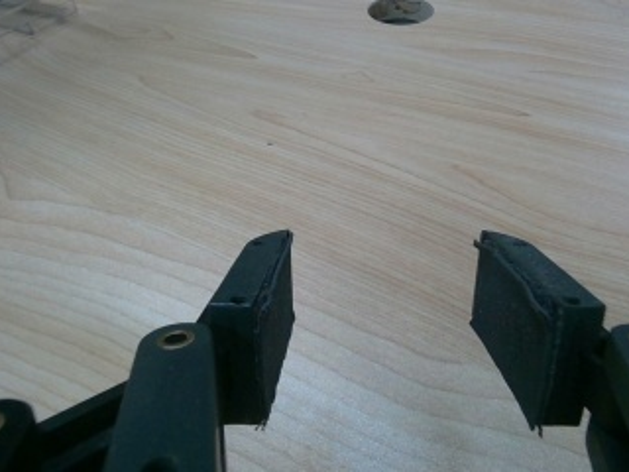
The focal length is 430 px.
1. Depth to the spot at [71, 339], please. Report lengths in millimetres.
165
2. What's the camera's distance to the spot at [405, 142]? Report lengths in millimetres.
217
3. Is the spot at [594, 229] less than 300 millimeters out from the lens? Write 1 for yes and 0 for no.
1
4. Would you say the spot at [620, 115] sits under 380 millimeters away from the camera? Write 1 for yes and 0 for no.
1
